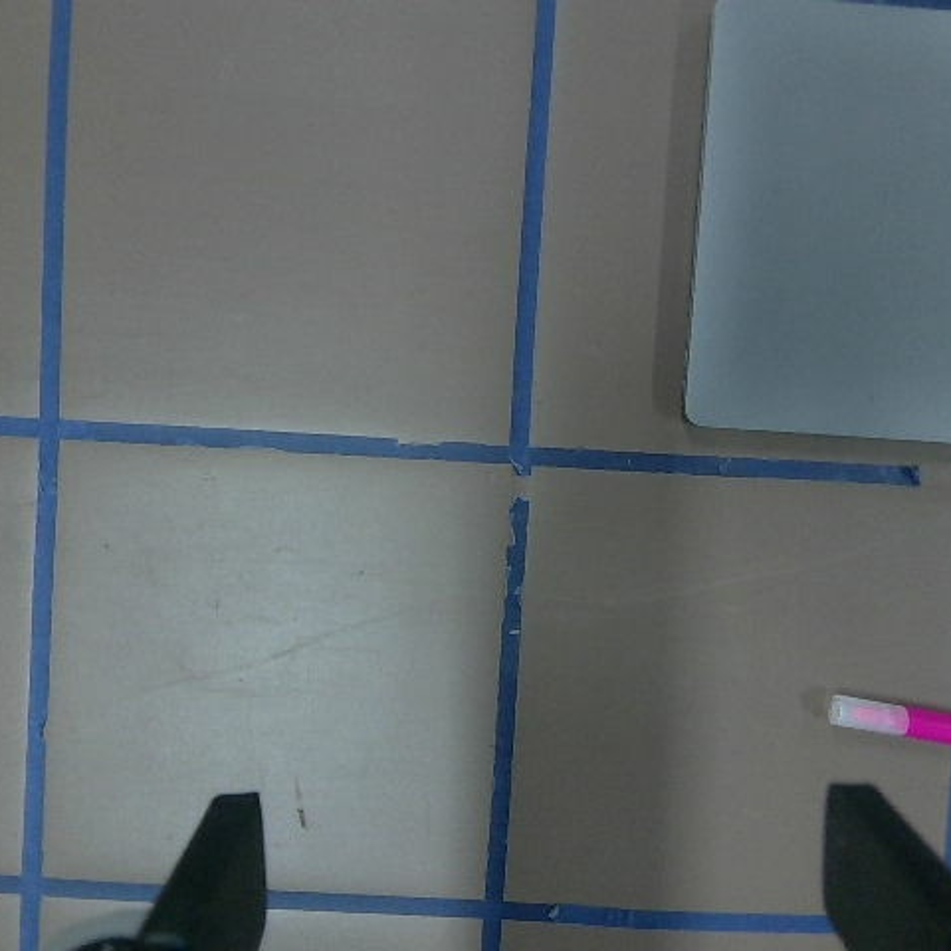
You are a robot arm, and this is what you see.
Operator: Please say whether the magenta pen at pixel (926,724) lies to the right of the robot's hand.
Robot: Yes
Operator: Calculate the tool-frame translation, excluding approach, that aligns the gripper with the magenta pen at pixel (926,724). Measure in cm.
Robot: 22.2 cm right, 10.0 cm down
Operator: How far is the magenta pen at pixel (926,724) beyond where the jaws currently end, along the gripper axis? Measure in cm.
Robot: 29.7 cm
